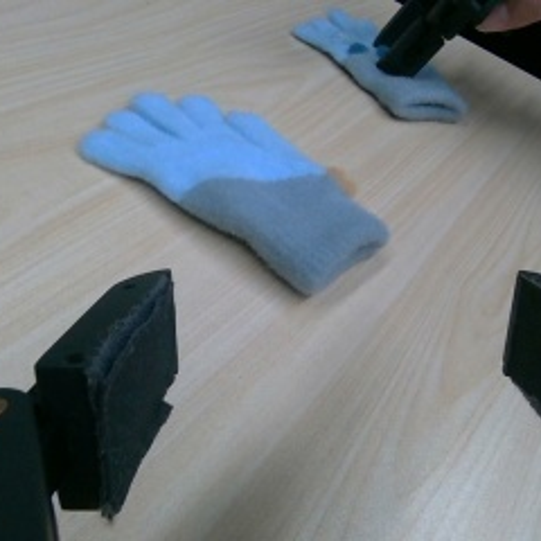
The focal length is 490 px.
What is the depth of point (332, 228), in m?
0.20
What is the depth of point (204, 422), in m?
0.15
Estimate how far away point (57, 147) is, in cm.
20.8
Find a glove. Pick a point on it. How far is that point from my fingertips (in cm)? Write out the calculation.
Where the fingertips would meet: at (341, 303), depth: about 11.4 cm
Glove: at (210, 156), depth: about 21.4 cm
Ahead = object depth - fingertip depth = 21.4 - 11.4 = 10.0 cm
Right of the fingertips: about -4.9 cm
Down from the fingertips: about -5.7 cm
Distance = sqrt(ahead^2 + right^2 + down^2) = sqrt(10.0^2 + (-4.9)^2 + (-5.7)^2) = 12.5 cm
